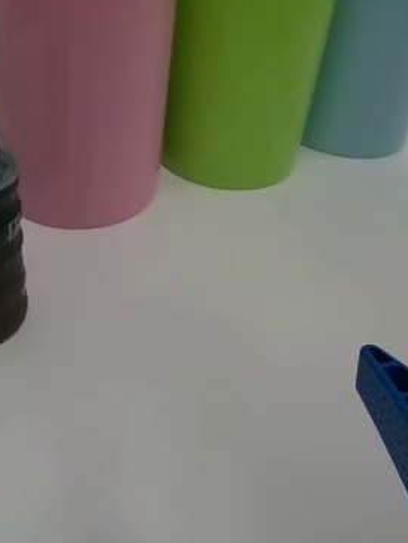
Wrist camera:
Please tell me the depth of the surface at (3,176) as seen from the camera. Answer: 0.322 m
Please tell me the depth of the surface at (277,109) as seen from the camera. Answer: 0.526 m
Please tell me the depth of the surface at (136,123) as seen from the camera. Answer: 0.457 m
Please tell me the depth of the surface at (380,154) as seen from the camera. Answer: 0.651 m
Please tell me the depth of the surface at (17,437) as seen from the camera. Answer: 0.323 m
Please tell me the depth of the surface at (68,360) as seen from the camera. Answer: 0.375 m
